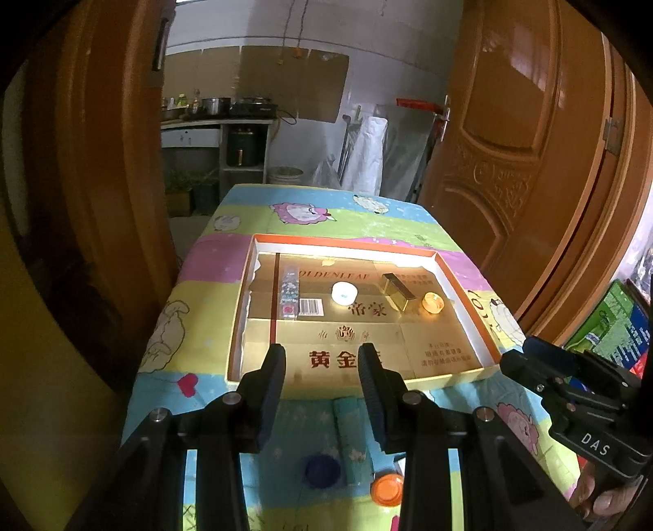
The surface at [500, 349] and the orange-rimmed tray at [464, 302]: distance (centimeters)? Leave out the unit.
9.2

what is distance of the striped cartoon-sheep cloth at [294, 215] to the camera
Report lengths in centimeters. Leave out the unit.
48.2

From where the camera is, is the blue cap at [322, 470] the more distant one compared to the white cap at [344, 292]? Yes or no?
no

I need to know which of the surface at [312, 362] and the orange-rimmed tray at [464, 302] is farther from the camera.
orange-rimmed tray at [464, 302]

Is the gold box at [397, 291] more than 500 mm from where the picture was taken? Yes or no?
no

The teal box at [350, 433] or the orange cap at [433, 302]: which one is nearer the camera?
teal box

